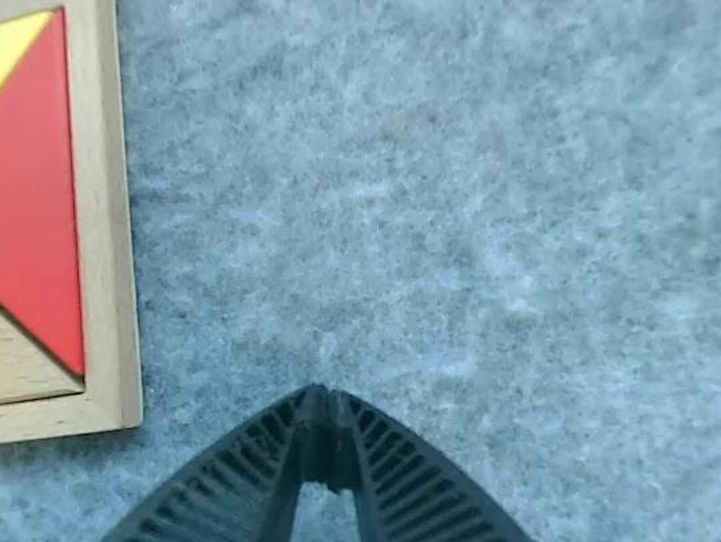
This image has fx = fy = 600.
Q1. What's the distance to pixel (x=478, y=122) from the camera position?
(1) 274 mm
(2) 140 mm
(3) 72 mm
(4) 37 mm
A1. (2) 140 mm

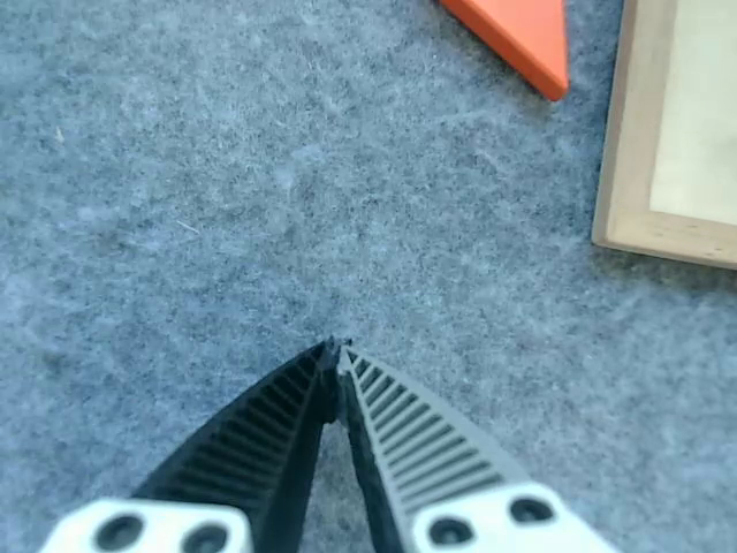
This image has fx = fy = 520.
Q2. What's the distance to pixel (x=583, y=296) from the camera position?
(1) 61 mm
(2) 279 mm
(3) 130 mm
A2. (3) 130 mm

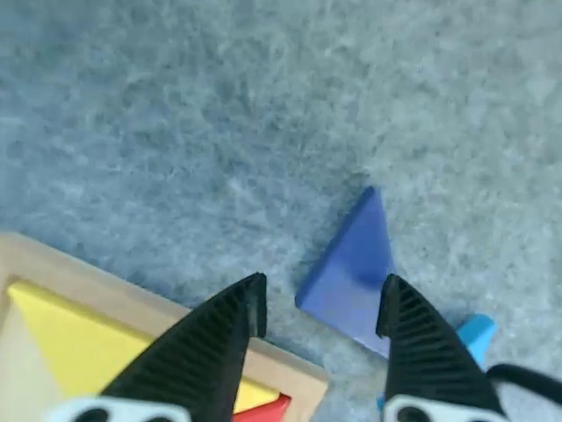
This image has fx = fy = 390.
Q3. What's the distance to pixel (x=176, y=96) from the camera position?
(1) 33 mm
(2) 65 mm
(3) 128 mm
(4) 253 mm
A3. (3) 128 mm

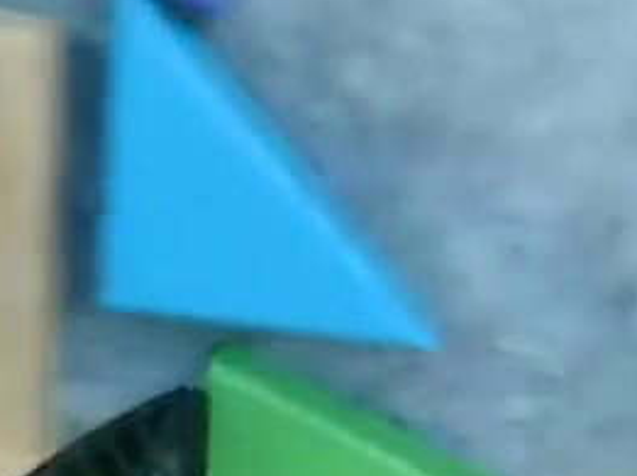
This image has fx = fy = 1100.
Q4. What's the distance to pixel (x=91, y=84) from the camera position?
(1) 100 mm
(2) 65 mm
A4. (1) 100 mm

